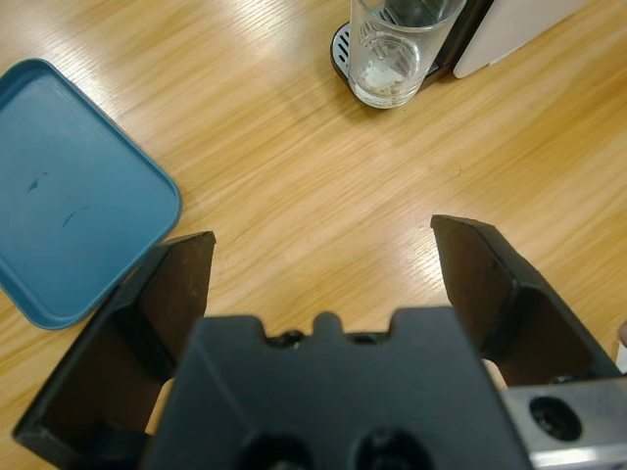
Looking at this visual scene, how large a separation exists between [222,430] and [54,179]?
33.8 centimetres

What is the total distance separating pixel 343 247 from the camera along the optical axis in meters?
0.261

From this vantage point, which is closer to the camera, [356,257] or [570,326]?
[570,326]

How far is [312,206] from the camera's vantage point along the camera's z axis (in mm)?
265

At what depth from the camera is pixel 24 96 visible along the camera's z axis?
276 mm

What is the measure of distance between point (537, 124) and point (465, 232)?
26.7cm

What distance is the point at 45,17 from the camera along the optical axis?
0.952ft

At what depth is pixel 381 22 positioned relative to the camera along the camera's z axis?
176 mm

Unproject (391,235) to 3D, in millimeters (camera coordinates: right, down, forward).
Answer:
(64, -17, 262)

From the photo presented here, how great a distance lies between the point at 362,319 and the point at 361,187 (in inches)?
4.70

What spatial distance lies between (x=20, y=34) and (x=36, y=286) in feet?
0.899

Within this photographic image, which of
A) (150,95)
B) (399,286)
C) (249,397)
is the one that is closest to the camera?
(249,397)

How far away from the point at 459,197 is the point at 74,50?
16.05 inches

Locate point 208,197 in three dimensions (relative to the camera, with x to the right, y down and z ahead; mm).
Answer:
(-102, -52, 266)

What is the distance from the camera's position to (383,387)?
45 millimetres

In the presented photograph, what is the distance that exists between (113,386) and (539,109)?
37.6 cm

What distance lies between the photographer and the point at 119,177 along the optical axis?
26.7 cm

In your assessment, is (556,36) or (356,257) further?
(556,36)

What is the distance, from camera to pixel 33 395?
0.244 meters

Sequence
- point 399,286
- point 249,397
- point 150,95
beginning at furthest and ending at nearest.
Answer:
point 150,95, point 399,286, point 249,397

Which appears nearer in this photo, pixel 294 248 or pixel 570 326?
pixel 570 326

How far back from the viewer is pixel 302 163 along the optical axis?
270 mm

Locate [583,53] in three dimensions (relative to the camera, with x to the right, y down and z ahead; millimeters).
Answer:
(271, -206, 286)
